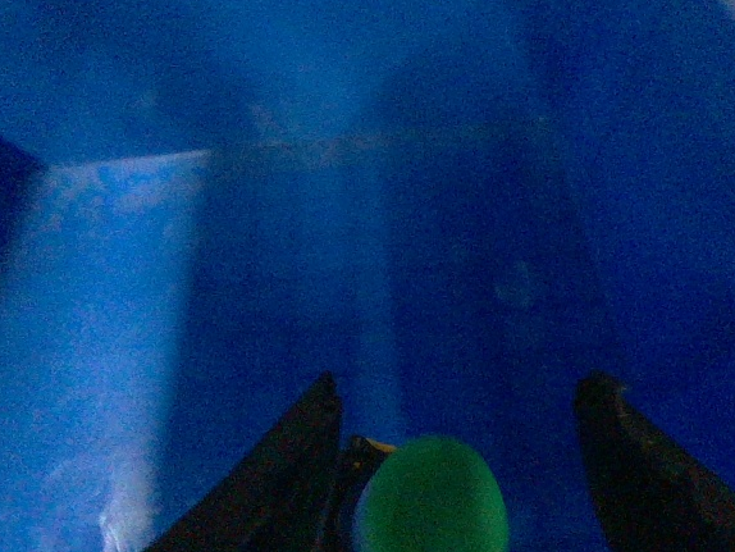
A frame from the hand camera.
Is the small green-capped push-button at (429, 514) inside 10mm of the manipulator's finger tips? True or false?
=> False
